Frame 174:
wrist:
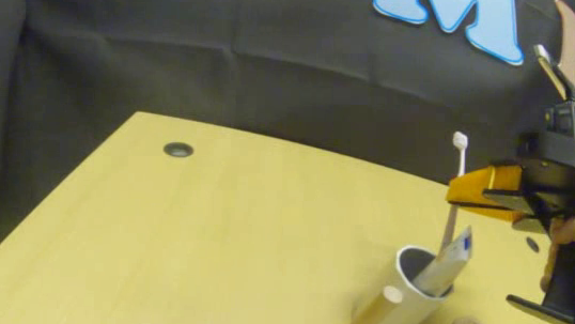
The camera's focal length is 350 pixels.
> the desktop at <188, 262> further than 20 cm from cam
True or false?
true
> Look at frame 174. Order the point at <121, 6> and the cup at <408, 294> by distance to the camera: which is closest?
the cup at <408, 294>
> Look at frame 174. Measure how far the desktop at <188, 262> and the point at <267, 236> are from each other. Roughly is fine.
14 cm
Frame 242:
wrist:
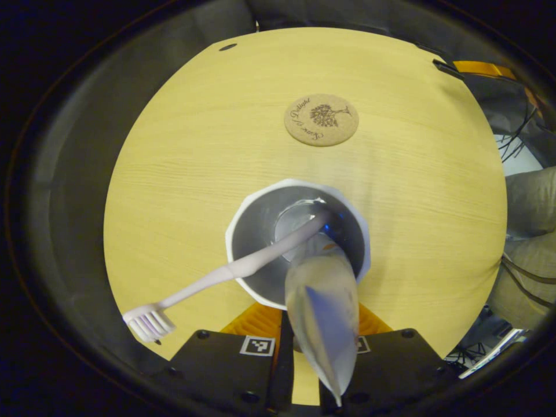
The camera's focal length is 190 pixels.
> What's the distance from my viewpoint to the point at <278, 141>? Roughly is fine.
23 cm
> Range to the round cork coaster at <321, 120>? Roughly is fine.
22 cm
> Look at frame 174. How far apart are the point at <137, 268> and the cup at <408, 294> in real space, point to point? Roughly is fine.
33 cm
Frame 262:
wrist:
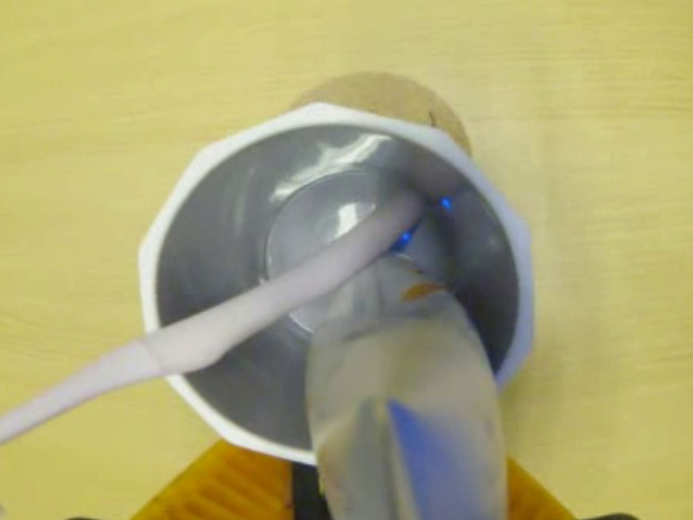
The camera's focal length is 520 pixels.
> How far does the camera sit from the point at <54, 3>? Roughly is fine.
31 cm
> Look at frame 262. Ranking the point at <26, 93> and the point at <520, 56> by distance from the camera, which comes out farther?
the point at <26, 93>
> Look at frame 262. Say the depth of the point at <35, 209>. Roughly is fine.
32 cm
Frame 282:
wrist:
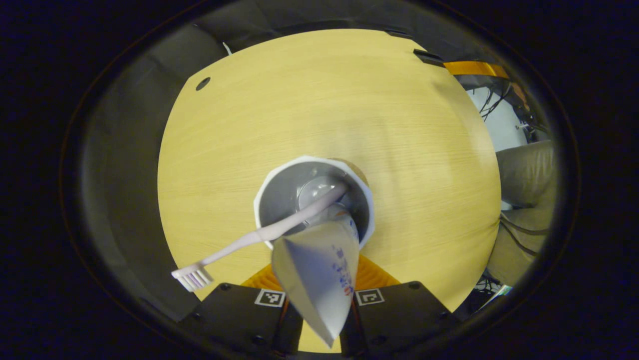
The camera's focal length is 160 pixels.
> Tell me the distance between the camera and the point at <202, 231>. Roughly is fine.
33 cm
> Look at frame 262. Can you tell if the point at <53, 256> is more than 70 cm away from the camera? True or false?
false
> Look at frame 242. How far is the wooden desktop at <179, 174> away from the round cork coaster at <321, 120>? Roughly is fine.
23 cm
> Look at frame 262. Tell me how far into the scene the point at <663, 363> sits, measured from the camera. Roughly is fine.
25 cm
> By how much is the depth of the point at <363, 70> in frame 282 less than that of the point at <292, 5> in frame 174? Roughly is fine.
46 cm
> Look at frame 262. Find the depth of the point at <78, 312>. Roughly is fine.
31 cm
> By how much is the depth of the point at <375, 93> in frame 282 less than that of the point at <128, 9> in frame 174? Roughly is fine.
45 cm
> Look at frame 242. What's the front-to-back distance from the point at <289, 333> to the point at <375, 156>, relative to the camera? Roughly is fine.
13 cm
